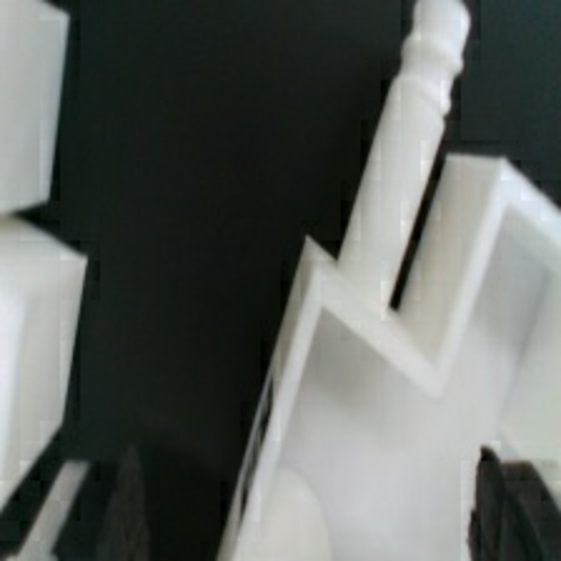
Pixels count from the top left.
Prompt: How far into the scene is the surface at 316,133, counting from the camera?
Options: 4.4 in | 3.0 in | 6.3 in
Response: 4.4 in

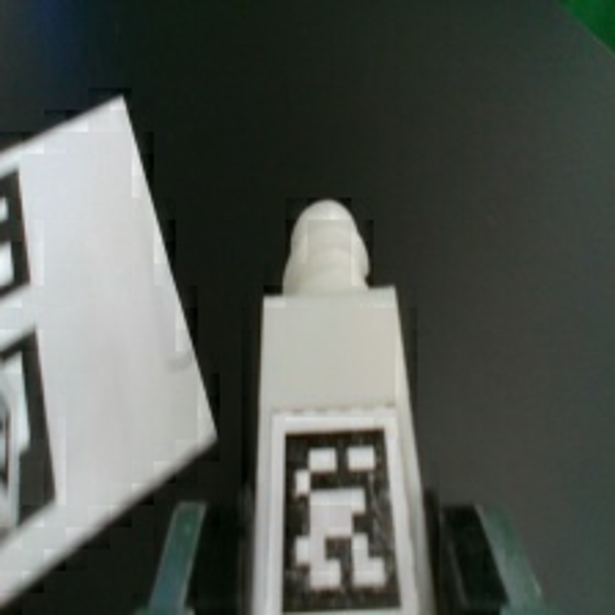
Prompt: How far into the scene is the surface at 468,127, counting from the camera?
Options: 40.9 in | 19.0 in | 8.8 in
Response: 8.8 in

